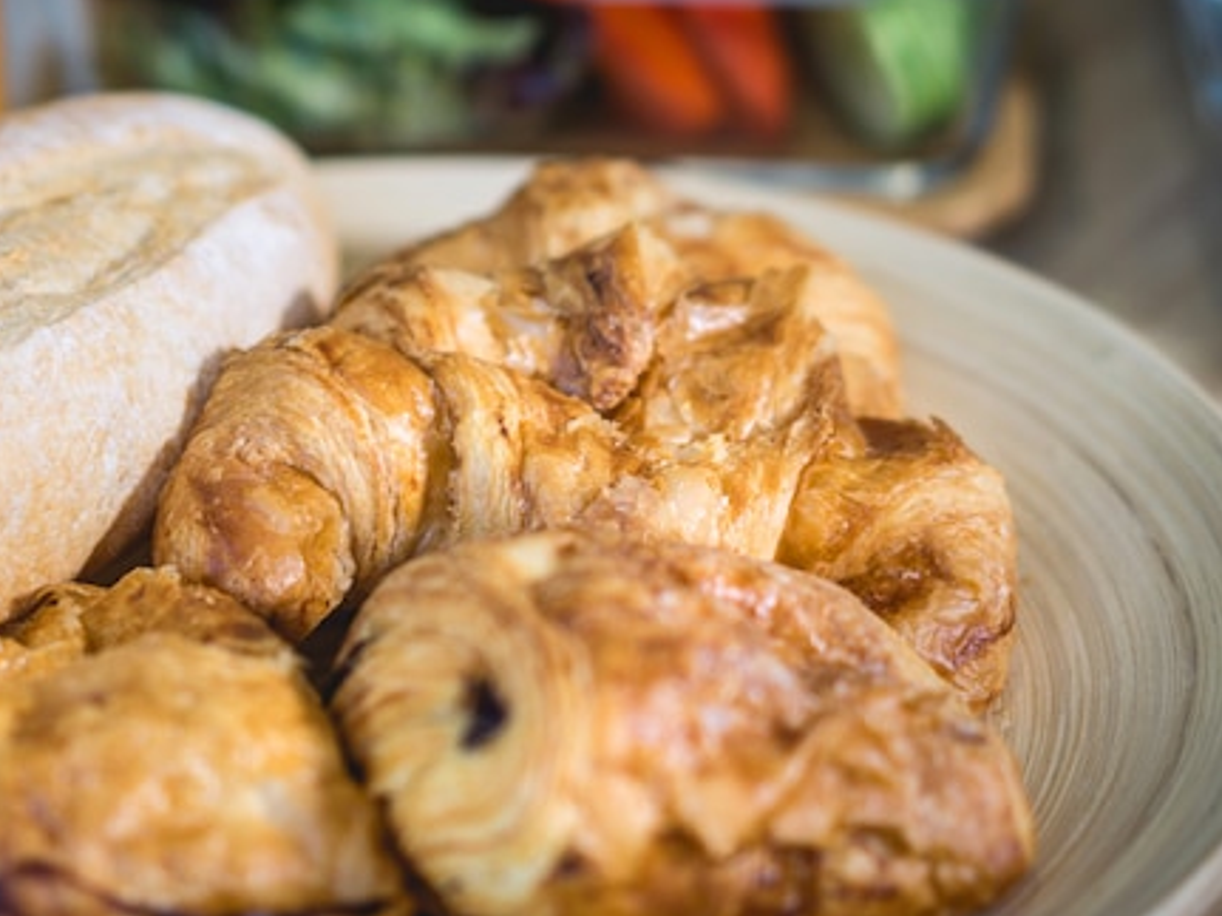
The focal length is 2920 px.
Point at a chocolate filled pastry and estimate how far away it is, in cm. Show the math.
Location: (673, 758)
Edge pixels: (338, 673), (1030, 855)
Apparent size = √((1030 - 338)² + (855 - 673)²) = 716 px
Actual size ≈ 10.0 cm
Distance from the camera = focal length · actual size / apparent size = 2920 · 10.0 / 716 = 40.8 cm
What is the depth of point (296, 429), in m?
0.49
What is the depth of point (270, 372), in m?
0.50
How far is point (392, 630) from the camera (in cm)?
42.6
